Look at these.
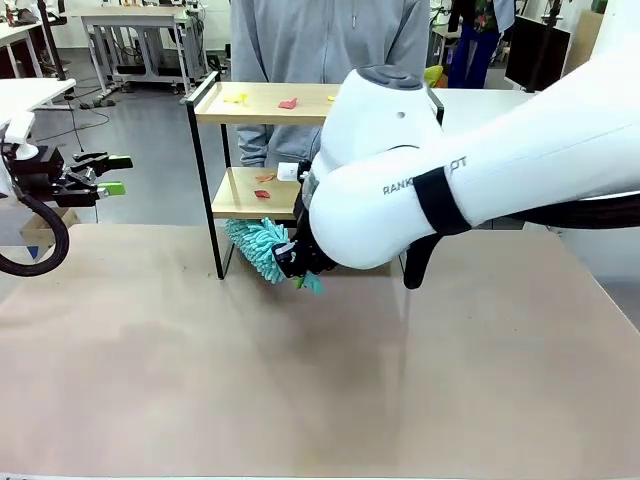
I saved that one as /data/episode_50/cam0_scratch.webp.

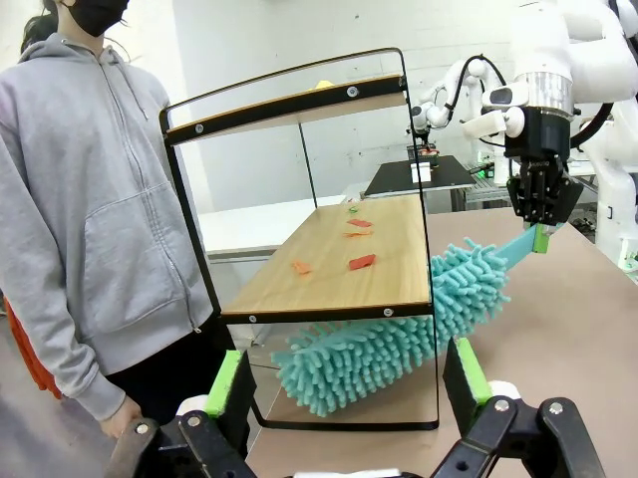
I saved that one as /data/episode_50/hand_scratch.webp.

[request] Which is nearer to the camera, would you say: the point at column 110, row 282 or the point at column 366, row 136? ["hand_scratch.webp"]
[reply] the point at column 110, row 282
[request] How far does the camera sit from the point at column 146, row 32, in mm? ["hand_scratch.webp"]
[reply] 1656 millimeters
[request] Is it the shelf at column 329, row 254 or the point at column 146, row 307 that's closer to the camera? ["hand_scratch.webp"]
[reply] the shelf at column 329, row 254
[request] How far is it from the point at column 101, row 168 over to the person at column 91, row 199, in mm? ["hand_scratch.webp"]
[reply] 50 millimeters
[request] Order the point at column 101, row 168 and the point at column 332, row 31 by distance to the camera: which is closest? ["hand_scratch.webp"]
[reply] the point at column 101, row 168
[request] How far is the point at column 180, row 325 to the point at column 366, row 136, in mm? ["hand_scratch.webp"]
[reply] 3023 millimeters
